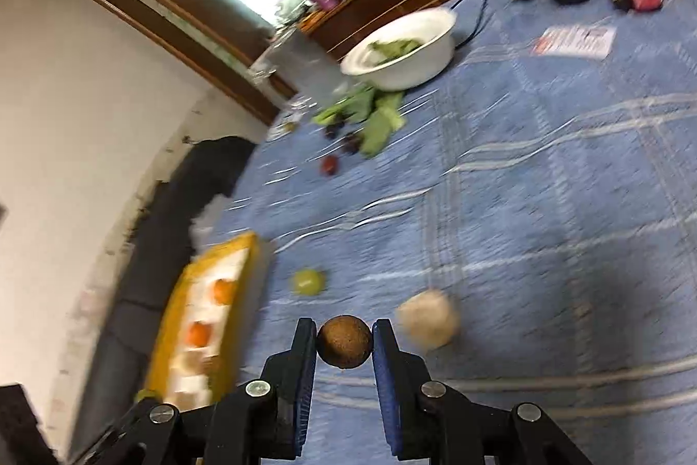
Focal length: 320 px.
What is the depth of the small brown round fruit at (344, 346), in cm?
12.4
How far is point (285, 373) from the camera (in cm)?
8.7
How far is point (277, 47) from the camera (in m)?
0.400
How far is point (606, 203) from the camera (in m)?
0.127
